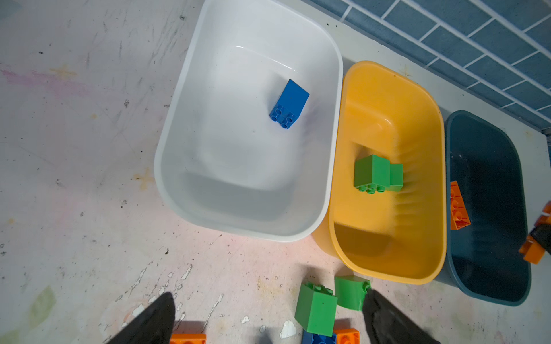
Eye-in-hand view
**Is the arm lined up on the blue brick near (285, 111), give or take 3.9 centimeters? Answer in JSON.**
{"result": false}

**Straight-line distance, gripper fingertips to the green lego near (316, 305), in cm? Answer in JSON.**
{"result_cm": 14.5}

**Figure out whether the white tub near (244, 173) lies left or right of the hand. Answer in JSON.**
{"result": "left"}

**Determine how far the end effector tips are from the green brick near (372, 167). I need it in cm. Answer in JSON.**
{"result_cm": 22.2}

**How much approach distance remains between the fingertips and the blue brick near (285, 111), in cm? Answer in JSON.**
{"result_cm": 18.9}

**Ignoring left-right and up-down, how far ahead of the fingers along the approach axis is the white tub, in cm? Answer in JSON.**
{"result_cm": 15.7}

